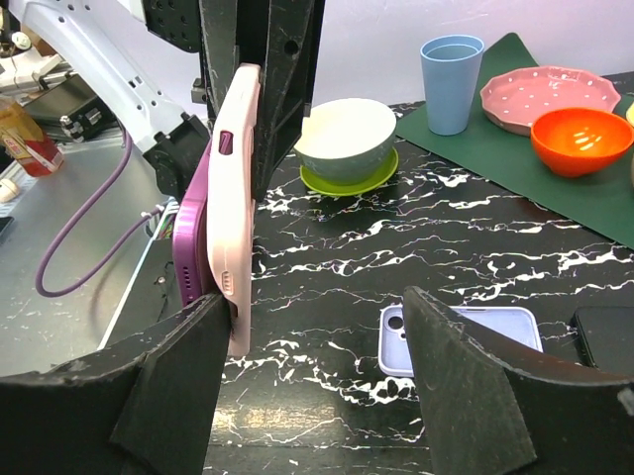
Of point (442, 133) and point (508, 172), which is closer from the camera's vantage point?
point (508, 172)

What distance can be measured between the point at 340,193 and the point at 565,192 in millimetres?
292

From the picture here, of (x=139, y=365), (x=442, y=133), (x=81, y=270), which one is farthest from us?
(x=442, y=133)

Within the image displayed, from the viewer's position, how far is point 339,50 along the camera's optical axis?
69.9 cm

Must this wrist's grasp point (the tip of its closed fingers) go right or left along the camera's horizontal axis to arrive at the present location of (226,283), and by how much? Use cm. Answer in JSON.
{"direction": "left", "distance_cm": 2.8}

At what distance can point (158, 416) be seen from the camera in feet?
0.266

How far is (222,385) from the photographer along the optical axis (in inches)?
15.93

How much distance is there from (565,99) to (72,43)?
27.15 inches

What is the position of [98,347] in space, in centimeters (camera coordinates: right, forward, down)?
(-26.8, 46.3, 12.8)

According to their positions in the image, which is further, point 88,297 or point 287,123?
point 88,297

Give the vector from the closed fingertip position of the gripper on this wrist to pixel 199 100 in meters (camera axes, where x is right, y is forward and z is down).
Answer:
(-0.078, 0.104, -0.112)

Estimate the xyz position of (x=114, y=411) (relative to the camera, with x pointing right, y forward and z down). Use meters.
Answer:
(-0.034, 0.064, 0.028)

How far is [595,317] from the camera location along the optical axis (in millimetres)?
371

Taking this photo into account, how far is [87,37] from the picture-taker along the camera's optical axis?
41.6 centimetres

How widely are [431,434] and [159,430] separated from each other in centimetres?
7.3

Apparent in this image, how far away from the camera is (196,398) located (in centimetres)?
10.5

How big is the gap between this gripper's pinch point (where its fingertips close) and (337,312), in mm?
297

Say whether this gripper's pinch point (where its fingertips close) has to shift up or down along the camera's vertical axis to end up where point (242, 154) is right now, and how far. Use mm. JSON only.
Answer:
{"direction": "up", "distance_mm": 51}

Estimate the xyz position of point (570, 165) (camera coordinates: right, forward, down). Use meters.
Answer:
(0.308, 0.475, -0.094)

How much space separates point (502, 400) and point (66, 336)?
21.79 inches

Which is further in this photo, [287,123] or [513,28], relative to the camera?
[513,28]

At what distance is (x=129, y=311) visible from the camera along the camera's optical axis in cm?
49.1

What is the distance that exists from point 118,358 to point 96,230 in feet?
2.088

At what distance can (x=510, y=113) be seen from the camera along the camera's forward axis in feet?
2.024

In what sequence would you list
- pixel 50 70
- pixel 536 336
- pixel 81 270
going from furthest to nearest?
pixel 50 70
pixel 81 270
pixel 536 336

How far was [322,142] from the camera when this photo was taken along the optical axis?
1.946 feet

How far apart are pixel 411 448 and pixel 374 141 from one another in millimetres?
405
